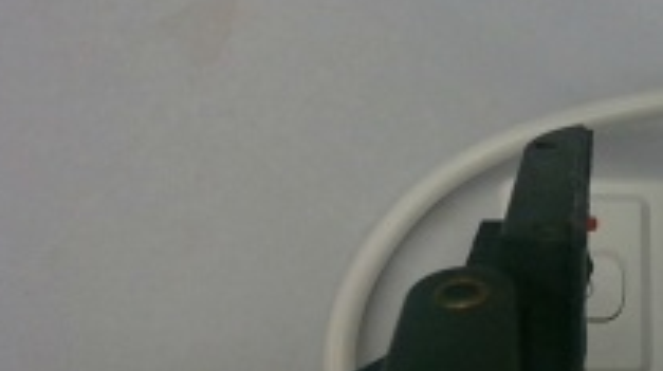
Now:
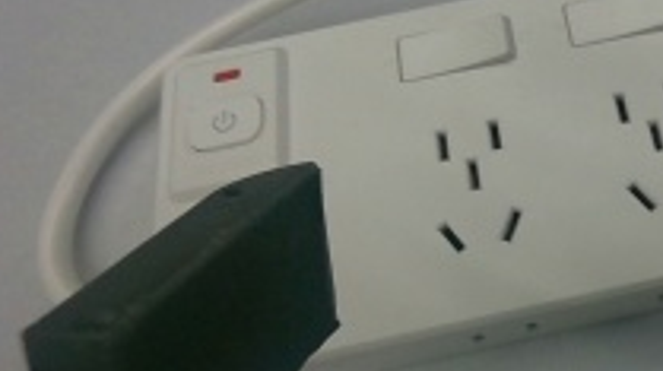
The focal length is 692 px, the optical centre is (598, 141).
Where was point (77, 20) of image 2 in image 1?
[359, 56]
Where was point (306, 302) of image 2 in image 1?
on the gripper
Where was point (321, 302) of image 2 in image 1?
on the gripper
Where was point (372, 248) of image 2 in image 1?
out of view
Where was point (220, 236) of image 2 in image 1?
on the gripper
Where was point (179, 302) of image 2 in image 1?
on the gripper
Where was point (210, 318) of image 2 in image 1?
on the gripper
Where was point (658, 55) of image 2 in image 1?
out of view
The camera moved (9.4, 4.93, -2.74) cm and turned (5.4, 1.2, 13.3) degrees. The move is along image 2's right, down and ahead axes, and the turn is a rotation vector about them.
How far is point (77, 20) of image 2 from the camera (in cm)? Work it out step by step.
In image 1: (359, 56)
Lens distortion: small
With the camera's turn undone = (359, 56) rotated by (-5.4, -1.2, -13.3) degrees = (338, 180)
Disparity in x = 338 − 77 = 261 px
Pixels from centre = 338 − 598 = -260 px
Depth = (focal length × move right − pixels from centre × move ahead) / disparity = (692 × 9.4 − (-260) × (-2.74)) / 261 = (6504.8 − 712.4) / 261 = 5792.4 / 261 = 22.2 cm
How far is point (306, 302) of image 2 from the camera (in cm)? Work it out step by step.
In image 1: it moves with the camera, so can't triangulate
Estimated depth ≈ 8.4 cm
